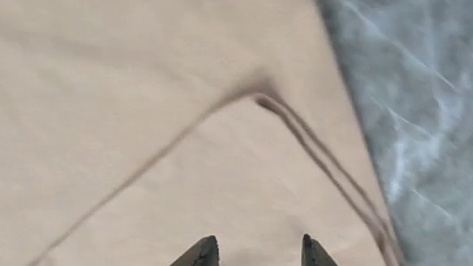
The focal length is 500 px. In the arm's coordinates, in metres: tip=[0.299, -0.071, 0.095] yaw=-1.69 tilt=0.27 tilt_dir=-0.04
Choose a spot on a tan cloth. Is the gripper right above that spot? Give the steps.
Tan cloth: at (101, 84)
Going straight down, the gripper lands at: (270, 118)
Gap right in the image ≈ -0.070 m
Gap up in the image ≈ 0.016 m
Image right, in the arm's axes = (cos(yaw), sin(yaw)) = (cos(-1.69), sin(-1.69)) = (-0.119, -0.993)
Image up, in the arm's axes = (-sin(yaw), cos(yaw)) = (0.993, -0.119)
Move = gap right * image right + gap up * image up = -0.070 * (-0.119, -0.993) + 0.016 * (0.993, -0.119) = (0.024, 0.068) m
New position = tip + move = (0.299, -0.071) + (0.024, 0.068) = (0.323, -0.003) m
Distance to move = sqrt(0.024^2 + 0.068^2) = 0.072 m
Lined up (within 0.02 m)? 0.072 >= 0.02, so no
